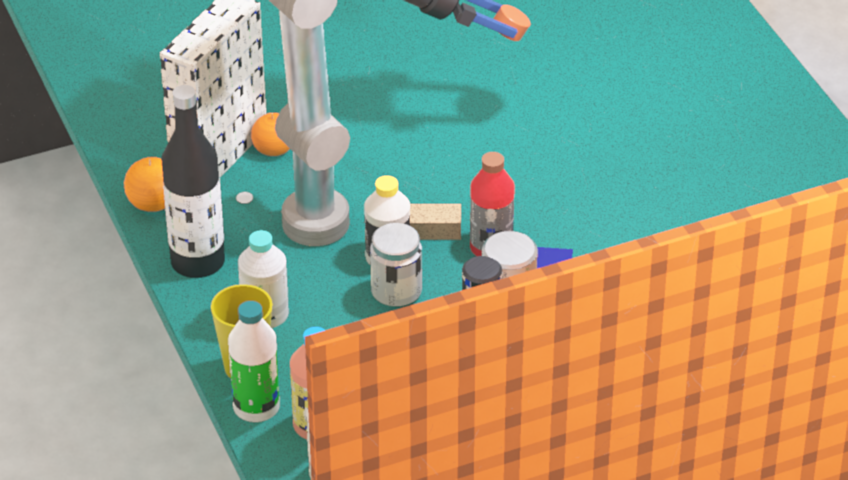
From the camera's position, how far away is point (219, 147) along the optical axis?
3891 mm

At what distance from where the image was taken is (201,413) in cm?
464.8

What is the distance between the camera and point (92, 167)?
3.943m

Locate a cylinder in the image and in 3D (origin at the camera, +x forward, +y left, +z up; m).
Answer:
(513, 20), at (3.831, -0.125, 0.308)

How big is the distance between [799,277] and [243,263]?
819 mm

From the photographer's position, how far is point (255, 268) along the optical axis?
3.632m

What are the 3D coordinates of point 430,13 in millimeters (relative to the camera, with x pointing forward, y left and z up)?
(3790, -9, 314)

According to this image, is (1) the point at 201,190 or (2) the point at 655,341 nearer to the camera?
(2) the point at 655,341

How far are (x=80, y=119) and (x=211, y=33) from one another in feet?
1.083

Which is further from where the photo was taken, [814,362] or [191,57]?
[191,57]

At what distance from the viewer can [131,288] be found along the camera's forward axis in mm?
4876

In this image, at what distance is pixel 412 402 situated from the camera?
10.017 ft

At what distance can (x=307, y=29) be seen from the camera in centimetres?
357.3

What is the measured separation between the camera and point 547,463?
3.217 metres

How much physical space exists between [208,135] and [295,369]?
505 millimetres

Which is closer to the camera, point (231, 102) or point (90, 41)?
point (231, 102)

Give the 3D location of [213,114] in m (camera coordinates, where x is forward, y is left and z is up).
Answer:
(3.840, 0.296, 0.176)

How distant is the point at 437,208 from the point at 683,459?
2.188 ft
